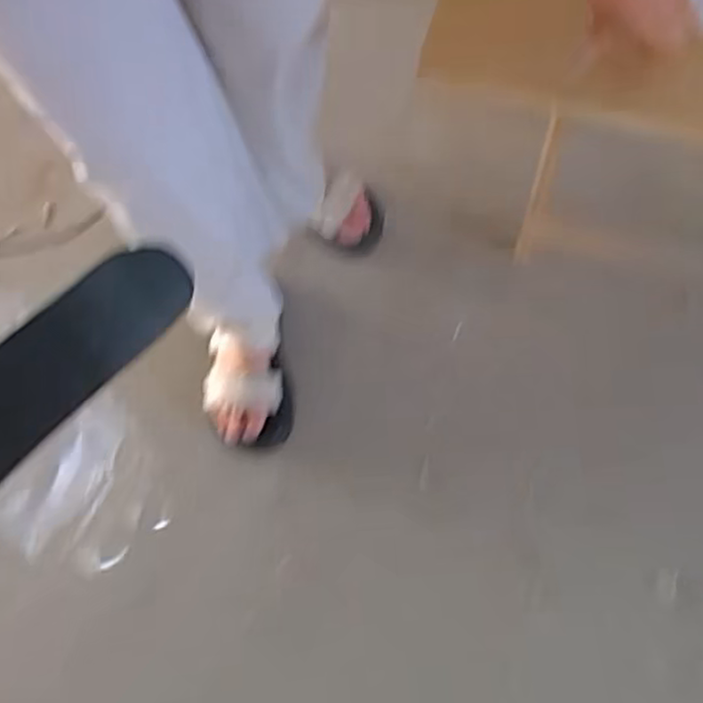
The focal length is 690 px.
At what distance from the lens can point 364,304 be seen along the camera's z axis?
1149 millimetres

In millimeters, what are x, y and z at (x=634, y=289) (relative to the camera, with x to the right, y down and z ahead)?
(507, -115, 1204)

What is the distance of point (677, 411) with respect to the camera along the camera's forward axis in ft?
3.700

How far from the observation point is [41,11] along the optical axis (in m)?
0.569

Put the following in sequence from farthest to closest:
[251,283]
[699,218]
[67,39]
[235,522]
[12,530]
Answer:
1. [699,218]
2. [235,522]
3. [251,283]
4. [67,39]
5. [12,530]

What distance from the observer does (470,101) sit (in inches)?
50.67

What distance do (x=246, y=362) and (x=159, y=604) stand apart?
0.319 m

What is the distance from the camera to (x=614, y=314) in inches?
48.17

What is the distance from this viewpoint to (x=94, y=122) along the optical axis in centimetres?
62.7

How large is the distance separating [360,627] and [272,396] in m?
0.321

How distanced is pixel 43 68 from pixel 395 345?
26.49 inches

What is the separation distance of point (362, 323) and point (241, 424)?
0.920 ft

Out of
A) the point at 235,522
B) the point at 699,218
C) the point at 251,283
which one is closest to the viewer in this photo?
the point at 251,283

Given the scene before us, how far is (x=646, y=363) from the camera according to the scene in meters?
1.178

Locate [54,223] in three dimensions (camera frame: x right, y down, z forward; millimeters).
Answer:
(-474, -212, 1138)

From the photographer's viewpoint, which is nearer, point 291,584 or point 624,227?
point 291,584

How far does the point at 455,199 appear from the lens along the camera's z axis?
4.062 ft

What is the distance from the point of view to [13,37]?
22.13 inches

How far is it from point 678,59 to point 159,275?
45.4 centimetres

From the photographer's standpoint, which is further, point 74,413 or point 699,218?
point 699,218

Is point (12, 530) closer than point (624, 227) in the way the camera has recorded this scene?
Yes

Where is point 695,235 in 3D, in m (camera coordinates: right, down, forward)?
(0.591, -0.202, 1.136)

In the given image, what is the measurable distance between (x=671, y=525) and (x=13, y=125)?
134.0cm
